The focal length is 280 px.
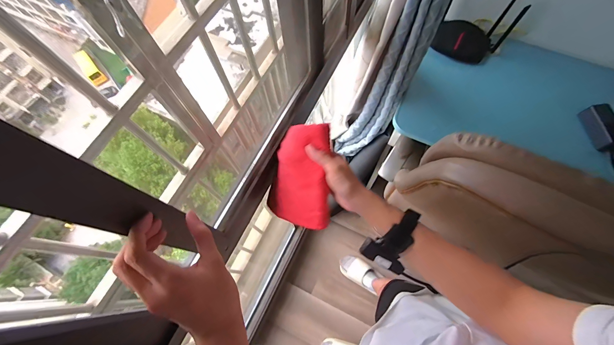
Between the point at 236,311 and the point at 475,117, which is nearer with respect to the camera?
the point at 236,311

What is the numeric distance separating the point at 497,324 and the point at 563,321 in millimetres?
65

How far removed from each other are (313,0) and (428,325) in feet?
1.845

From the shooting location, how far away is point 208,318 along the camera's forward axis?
260mm

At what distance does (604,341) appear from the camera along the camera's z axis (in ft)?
0.736

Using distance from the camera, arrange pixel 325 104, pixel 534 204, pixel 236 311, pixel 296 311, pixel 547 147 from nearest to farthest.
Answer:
pixel 236 311 → pixel 534 204 → pixel 547 147 → pixel 325 104 → pixel 296 311

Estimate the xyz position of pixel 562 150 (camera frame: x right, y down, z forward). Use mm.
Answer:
(781, -67, 843)

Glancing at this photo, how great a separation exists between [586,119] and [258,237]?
1365 millimetres

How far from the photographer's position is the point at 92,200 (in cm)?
20.8

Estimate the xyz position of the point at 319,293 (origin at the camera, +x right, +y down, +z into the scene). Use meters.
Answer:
(0.065, 0.624, 1.422)

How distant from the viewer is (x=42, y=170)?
6.62 inches

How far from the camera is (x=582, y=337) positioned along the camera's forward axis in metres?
0.242

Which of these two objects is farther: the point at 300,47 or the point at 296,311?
the point at 296,311

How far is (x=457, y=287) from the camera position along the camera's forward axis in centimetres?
37.3

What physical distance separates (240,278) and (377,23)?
4.250ft

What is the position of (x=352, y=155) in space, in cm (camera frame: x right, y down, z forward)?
(21.0, -7.8, 126.7)

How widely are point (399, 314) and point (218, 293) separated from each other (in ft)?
1.349

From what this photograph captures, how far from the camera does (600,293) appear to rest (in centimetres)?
44.7

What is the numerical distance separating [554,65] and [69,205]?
3.966 ft

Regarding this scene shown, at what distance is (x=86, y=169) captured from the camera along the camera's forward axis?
19.4 cm

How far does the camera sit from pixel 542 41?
1095 millimetres

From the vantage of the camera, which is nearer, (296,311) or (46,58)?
(46,58)

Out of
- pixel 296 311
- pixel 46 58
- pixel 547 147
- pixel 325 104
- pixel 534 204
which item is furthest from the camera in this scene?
pixel 296 311
